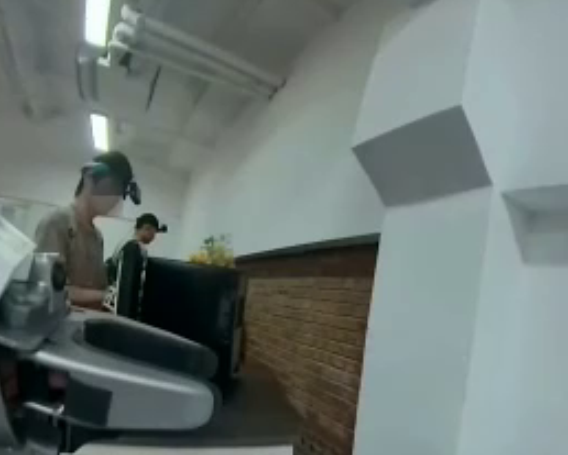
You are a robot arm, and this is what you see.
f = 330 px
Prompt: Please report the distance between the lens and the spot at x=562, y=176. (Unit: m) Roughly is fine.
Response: 0.56m.

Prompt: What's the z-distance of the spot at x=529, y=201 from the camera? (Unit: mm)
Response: 687mm.

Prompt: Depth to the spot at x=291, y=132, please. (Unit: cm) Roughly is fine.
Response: 229cm.

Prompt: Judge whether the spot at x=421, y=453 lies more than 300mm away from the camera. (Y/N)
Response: Y.

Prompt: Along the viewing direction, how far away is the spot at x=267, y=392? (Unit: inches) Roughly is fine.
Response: 54in.

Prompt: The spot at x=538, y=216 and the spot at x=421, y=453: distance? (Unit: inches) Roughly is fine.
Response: 29in.

